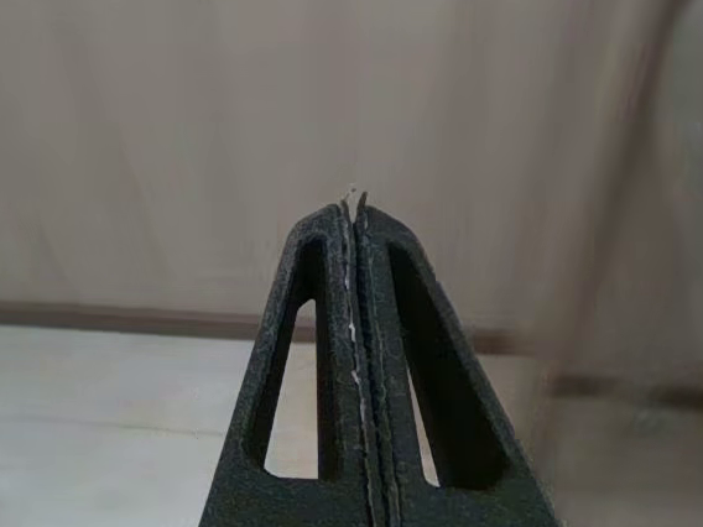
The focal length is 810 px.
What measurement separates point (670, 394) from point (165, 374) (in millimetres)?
625

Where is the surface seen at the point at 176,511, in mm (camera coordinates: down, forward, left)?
(273, 864, 193)

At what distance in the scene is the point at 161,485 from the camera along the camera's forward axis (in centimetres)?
88.1

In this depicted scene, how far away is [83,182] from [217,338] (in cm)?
28.0

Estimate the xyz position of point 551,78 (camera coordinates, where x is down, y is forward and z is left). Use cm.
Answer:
(-15.9, 70.9, -17.0)

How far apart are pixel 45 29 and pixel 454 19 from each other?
35.4 centimetres

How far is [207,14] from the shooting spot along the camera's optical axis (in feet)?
2.203

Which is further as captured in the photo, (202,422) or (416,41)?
(202,422)

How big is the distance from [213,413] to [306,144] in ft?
1.189

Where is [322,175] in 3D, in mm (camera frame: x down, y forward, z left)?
(-88, 805, 31)

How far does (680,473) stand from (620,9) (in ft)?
1.878

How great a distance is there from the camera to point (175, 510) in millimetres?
864

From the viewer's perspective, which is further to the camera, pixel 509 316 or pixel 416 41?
pixel 509 316

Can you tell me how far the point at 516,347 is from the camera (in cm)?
100.3

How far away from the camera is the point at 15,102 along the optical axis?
744 millimetres

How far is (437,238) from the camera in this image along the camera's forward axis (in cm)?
86.7

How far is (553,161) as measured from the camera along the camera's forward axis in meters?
0.777

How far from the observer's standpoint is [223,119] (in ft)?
2.476

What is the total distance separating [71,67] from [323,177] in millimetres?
263

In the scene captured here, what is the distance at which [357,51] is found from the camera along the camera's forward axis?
69.5 cm
